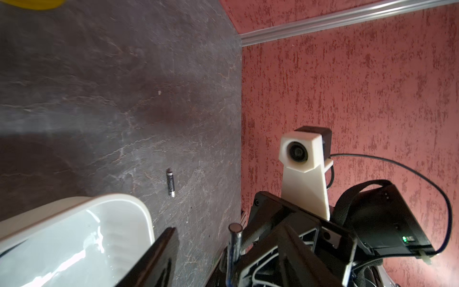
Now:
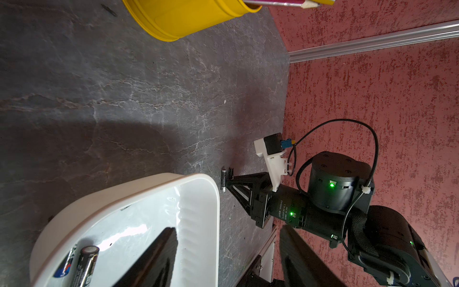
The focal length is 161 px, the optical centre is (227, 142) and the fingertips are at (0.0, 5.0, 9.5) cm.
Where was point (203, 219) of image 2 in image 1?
[134, 243]
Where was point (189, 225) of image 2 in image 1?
[120, 252]
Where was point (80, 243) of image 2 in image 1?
out of view
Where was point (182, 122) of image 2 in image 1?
[89, 125]
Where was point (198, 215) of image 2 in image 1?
[128, 240]
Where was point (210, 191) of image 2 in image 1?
[134, 210]
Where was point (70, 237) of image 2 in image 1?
out of view
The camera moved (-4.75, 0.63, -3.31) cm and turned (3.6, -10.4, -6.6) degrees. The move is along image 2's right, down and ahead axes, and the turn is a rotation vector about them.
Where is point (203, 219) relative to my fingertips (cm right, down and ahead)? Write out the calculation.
In image 1: (134, 243)
Lens distortion: small
With the camera's turn undone = (134, 243) rotated by (-3.6, 10.4, 6.6) degrees = (156, 238)
Shift in x = 156 − 203 = -47 px
Pixels from centre = 156 − 227 = -71 px
Depth = (focal length × move right − pixels from centre × move ahead) ÷ shift = (161 × (-4.75) − (-71) × (-3.31)) ÷ (-47) = (-764.75 − 235.01) ÷ (-47) = -999.76 ÷ (-47) = 21.3 cm
Right of the camera ≈ -3.2 cm
Down from the camera ≈ 9.5 cm
Offset = (right, down, depth) − fingertips = (-3.2, 9.5, 21.3) − (0.0, 5.0, 9.5) = (-3.2, 4.5, 11.8) cm
Between the fingers? no
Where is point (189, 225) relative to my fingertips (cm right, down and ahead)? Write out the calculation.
In image 1: (120, 252)
Lens distortion: small
With the camera's turn undone = (120, 252) rotated by (-3.6, 10.4, 6.6) degrees = (143, 244)
Shift in x = 143 − 189 = -46 px
Pixels from centre = 143 − 227 = -84 px
Depth = (focal length × move right − pixels from centre × move ahead) ÷ shift = (161 × (-4.75) − (-84) × (-3.31)) ÷ (-46) = (-764.75 − 278.04) ÷ (-46) = -1042.79 ÷ (-46) = 22.7 cm
Right of the camera ≈ -5.4 cm
Down from the camera ≈ 10.9 cm
Offset = (right, down, depth) − fingertips = (-5.4, 10.9, 22.7) − (0.0, 5.0, 9.5) = (-5.4, 5.9, 13.2) cm
Between the fingers? no
